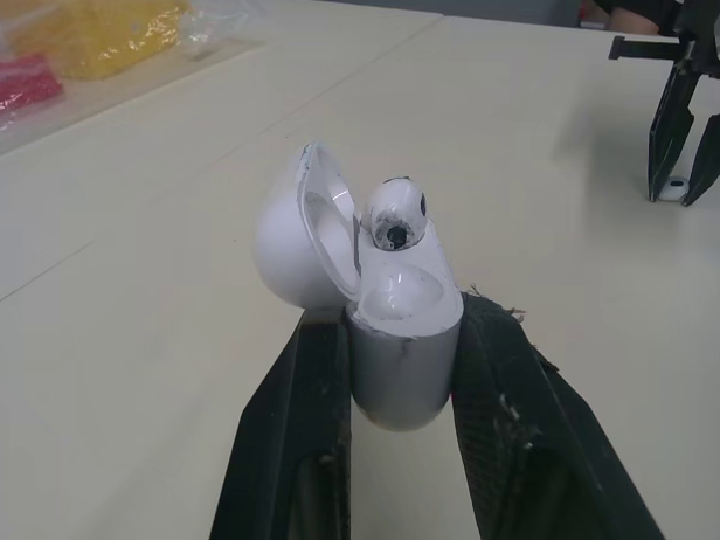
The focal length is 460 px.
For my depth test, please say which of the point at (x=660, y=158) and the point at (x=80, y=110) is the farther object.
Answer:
The point at (x=80, y=110).
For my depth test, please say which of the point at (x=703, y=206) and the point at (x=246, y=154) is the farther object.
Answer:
The point at (x=246, y=154).
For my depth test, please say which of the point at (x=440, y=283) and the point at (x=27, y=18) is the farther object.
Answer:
The point at (x=27, y=18).
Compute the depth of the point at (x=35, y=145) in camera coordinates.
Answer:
13.6 inches.
